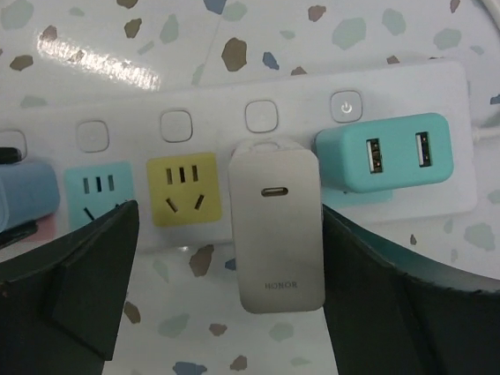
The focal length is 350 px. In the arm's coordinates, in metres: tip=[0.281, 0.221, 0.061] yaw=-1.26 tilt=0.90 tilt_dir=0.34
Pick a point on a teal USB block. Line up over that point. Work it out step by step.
Teal USB block: pixel (391, 153)
Going straight down, the gripper lands at: (223, 206)
Gap right in the picture ≈ 0.064 m
Gap up in the picture ≈ 0.023 m
Picture right, in the arm's axes = (cos(yaw), sin(yaw)) = (cos(-1.26), sin(-1.26)) = (0.306, -0.952)
Picture up, in the arm's axes = (-sin(yaw), cos(yaw)) = (0.952, 0.306)
Move = gap right × picture right + gap up × picture up = 0.064 × (0.306, -0.952) + 0.023 × (0.952, 0.306) = (0.041, -0.054) m
Goal = tip + move = (0.281, 0.221) + (0.041, -0.054) = (0.322, 0.167) m
Distance to move = √(0.041² + (-0.054)²) = 0.068 m
Lined up before moving (within 0.02 m)? 0.068 ≥ 0.02, so no
